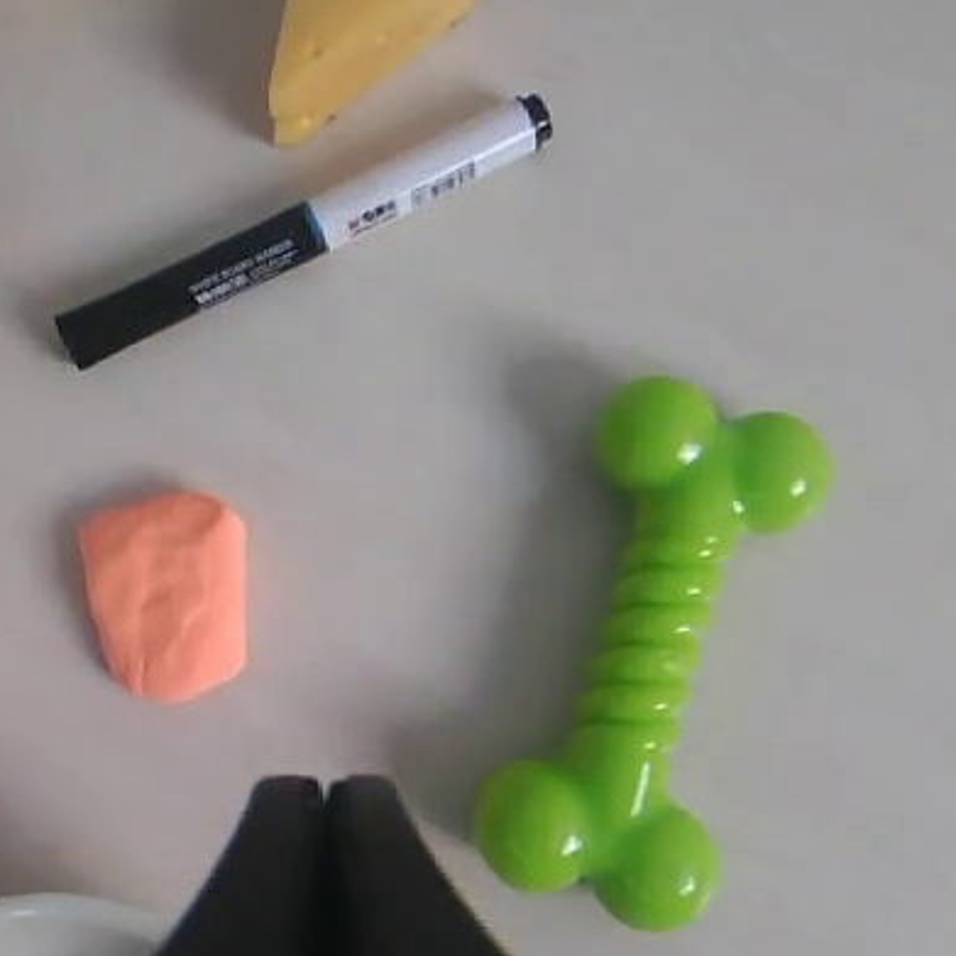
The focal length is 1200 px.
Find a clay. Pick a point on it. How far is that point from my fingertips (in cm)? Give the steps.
Where the fingertips would meet: at (329, 872), depth ≈ 12.0 cm
Clay: at (162, 556), depth ≈ 31.5 cm
Forward = object depth - fingertip depth = 31.5 - 12.0 = 19.5 cm
Right of the fingertips ≈ -4.1 cm
Down from the fingertips ≈ -2.8 cm
Straight-line distance = sqrt(forward^2 + right^2 + down^2) = sqrt(19.5^2 + (-4.1)^2 + (-2.8)^2) = 20.1 cm
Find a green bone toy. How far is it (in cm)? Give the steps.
Position in the image: (592, 817)
Edge pixels: (586, 878), (734, 422)
Size in pixels = sqrt((734 - 586)^2 + (878 - 422)^2) = 479 px
True size ≈ 12.0 cm
Depth = focal length * true size / size in pixels = 1200 * 12.0 / 479 = 30.1 cm
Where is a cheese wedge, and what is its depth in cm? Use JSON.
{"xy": [343, 40], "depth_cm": 31.7}
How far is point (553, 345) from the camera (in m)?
0.336
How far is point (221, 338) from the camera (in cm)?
33.8
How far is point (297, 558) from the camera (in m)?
0.330
